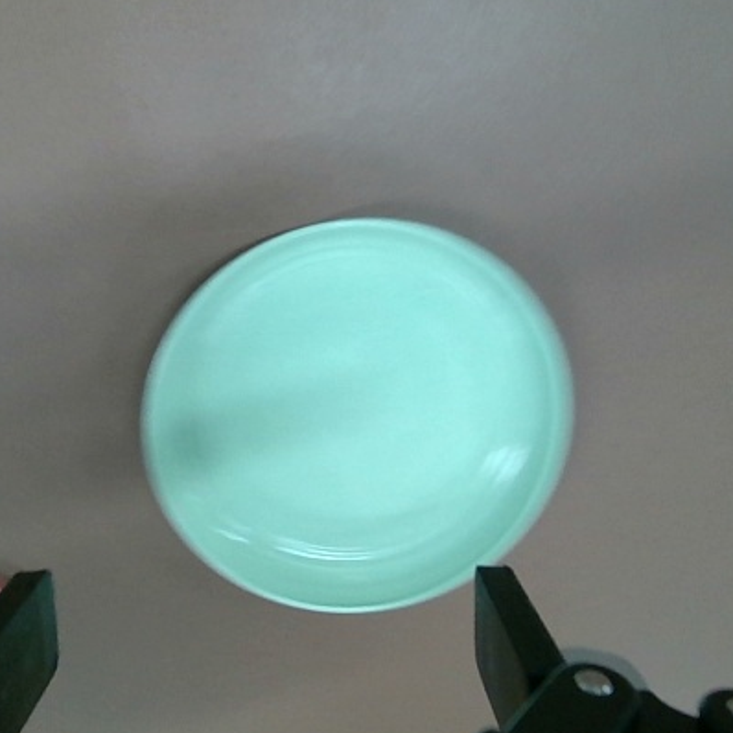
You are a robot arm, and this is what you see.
For the fingers to line up with the mint green plate at x=358, y=400, the hand should shift 4 centimeters to the right.
Ignoring sideways offset, the mint green plate at x=358, y=400 is ahead of the fingertips along the tool axis by 19 centimeters.
